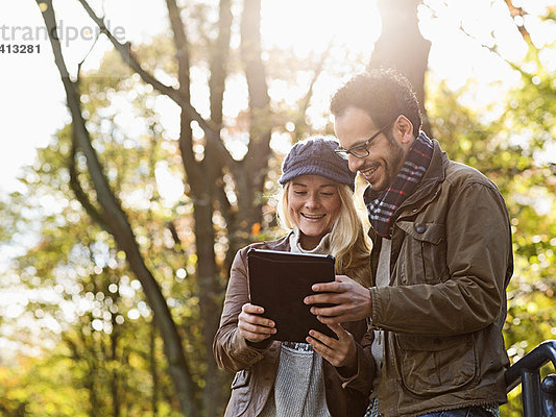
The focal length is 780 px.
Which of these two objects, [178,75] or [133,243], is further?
[178,75]

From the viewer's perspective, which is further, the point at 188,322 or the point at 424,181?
the point at 188,322

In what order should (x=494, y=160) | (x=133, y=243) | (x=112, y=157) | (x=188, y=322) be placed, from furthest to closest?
(x=112, y=157), (x=188, y=322), (x=494, y=160), (x=133, y=243)

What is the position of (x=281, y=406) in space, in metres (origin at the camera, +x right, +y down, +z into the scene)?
(0.01, 0.76, 3.02)

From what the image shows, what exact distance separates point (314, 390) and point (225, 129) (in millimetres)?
8669

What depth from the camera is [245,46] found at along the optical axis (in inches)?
364

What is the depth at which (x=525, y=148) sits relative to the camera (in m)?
7.98

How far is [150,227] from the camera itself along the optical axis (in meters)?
13.8

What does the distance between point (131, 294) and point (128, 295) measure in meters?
0.11

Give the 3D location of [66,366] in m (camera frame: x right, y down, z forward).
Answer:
(-4.47, 3.34, 16.54)

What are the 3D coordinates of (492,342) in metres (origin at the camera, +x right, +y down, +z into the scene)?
(0.66, 0.41, 2.40)

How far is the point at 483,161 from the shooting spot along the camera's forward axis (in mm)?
7842

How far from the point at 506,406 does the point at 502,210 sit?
4.26 m

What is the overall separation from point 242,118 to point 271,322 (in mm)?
8962

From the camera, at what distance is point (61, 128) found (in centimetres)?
1370

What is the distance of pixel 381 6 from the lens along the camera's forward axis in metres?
4.72

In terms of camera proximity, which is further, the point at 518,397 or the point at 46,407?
the point at 46,407

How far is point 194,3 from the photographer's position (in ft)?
38.8

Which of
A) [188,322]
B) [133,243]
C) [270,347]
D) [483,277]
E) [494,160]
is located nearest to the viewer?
[483,277]

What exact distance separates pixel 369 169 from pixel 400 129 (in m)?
0.17

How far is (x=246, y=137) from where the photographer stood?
1153cm

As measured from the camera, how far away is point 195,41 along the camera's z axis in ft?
38.0

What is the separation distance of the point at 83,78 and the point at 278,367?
12006 mm
